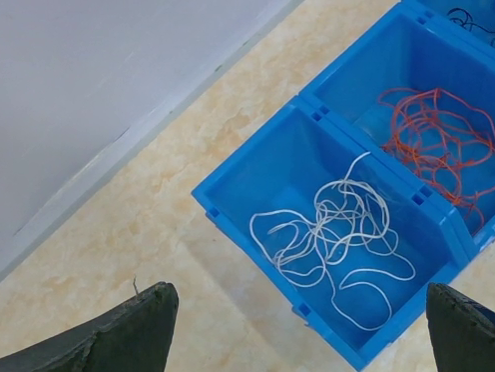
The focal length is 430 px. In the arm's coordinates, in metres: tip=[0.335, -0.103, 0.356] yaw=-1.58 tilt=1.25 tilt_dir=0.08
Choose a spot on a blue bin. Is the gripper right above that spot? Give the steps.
Blue bin: pixel (299, 153)
Where the gripper would land: (382, 368)
Error right in the image ≈ -0.075 m
Error up in the image ≈ 0.236 m
Image right, in the arm's axes = (cos(yaw), sin(yaw)) = (cos(-1.58), sin(-1.58)) = (-0.009, -1.000)
Image up, in the arm's axes = (-sin(yaw), cos(yaw)) = (1.000, -0.009)
Move = error right × image right + error up × image up = -0.075 × (-0.009, -1.000) + 0.236 × (1.000, -0.009) = (0.237, 0.073) m
Target = tip + move = (0.335, -0.103) + (0.237, 0.073) = (0.572, -0.030) m
Length of the move = √(0.237² + 0.073²) = 0.248 m
Lined up (within 0.02 m)? 0.248 ≥ 0.02, so no
